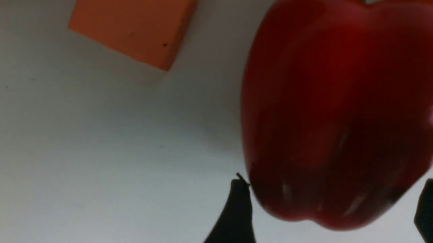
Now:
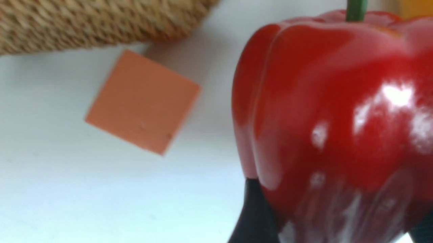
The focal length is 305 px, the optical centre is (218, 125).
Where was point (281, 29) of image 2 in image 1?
out of view
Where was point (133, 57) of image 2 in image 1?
out of view
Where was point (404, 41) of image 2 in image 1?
moved
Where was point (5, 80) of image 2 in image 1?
out of view
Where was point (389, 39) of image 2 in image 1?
moved
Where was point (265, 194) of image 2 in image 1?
on the gripper
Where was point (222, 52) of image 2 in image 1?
out of view
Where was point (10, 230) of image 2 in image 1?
[21, 156]
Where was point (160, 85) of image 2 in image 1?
out of view
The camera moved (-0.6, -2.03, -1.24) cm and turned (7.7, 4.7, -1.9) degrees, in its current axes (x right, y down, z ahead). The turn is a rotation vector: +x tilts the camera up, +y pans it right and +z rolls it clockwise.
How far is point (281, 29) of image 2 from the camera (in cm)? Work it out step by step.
Match in image 1: out of view, so can't triangulate
Depth by eye ≈ 9.4 cm
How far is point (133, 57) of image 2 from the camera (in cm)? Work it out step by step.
Match in image 1: out of view, so can't triangulate
Depth by eye ≈ 12.2 cm
